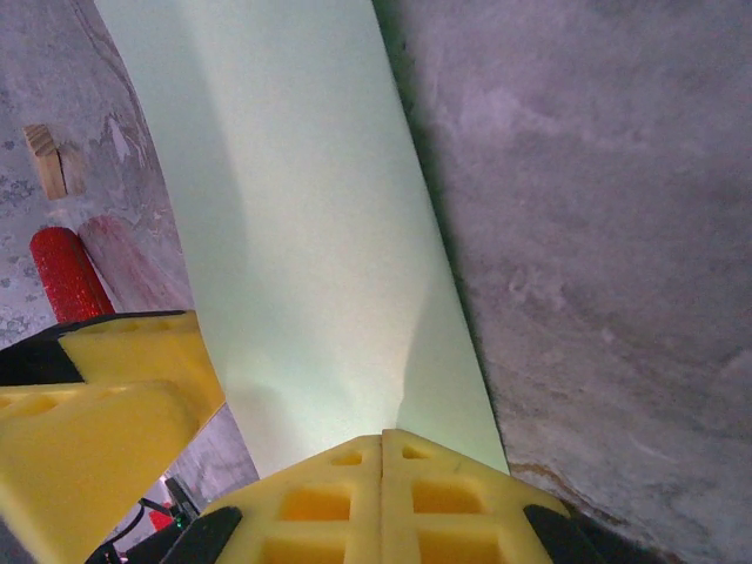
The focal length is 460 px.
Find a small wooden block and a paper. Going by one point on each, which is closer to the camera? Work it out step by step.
Small wooden block: pixel (40, 141), depth ≈ 33.9 cm
Paper: pixel (335, 329), depth ≈ 8.7 cm
Comparison: 8.7 < 33.9
Closer to the camera: paper
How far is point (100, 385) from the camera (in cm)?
10.5
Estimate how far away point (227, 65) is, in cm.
8.4
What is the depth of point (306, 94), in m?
0.07
